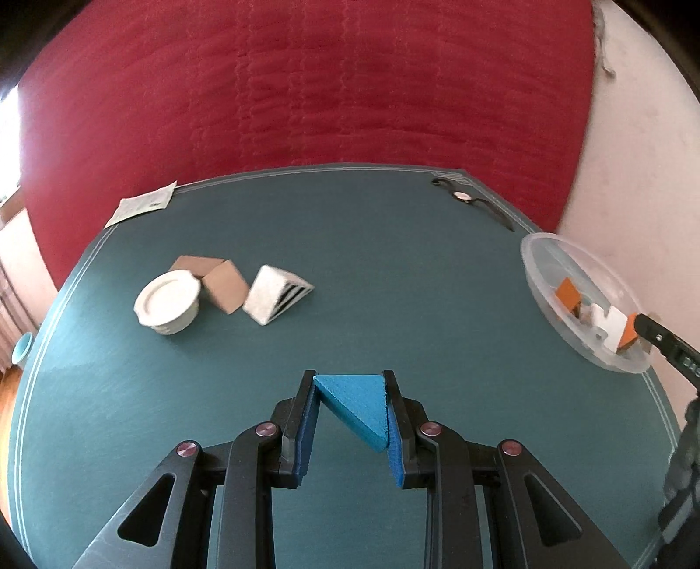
The camera sees the surface at (286, 306) at a depth of 215 mm.
From the viewpoint of this photo, the surface at (131, 246) is 279 mm away.
The depth at the surface at (583, 342) is 170 mm.
The distance between the lens and the surface at (376, 504) is 122 mm.
Of the surface at (320, 261) and the surface at (421, 464), nearest the camera position is the surface at (421, 464).
The depth at the surface at (338, 158) is 492 mm.
From the surface at (320, 261) to the surface at (286, 306) it is 70 mm.
